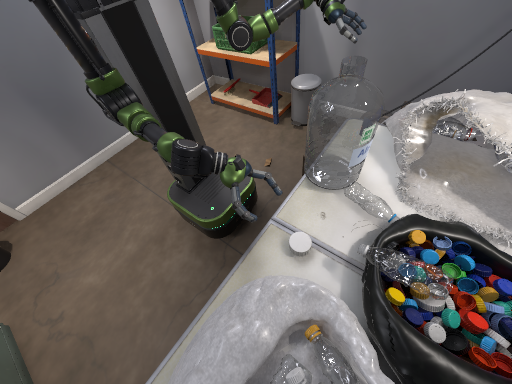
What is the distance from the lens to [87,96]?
1.784 meters

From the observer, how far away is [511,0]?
1069 mm

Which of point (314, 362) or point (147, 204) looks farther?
point (147, 204)

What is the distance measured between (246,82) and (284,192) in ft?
5.170

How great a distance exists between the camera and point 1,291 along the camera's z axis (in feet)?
4.597

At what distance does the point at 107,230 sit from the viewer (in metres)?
1.587

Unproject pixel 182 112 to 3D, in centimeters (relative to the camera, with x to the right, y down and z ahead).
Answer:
(-36.9, -39.9, 108.0)

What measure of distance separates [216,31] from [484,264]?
7.210ft

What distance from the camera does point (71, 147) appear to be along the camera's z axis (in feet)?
6.037

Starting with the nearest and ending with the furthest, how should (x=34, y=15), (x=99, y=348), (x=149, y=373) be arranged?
(x=149, y=373) → (x=99, y=348) → (x=34, y=15)

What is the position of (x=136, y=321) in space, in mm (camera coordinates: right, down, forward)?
(-660, 715, 1189)

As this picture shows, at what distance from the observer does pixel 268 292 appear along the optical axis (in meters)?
0.491

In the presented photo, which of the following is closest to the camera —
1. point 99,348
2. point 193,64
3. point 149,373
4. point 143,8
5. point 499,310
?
point 499,310

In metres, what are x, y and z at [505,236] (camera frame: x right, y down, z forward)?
(0.608, 0.108, 0.525)

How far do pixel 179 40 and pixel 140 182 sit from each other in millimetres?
1518

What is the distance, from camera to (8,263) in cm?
152.4

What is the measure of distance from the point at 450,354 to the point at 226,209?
103.6cm

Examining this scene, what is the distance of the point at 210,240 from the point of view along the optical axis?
143.0 cm

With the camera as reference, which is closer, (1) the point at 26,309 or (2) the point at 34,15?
(1) the point at 26,309

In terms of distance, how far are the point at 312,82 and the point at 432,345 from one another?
180.5 cm

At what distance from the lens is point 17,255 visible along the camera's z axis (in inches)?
61.24

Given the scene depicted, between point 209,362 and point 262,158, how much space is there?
5.082 ft

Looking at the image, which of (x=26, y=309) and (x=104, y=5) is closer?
(x=104, y=5)
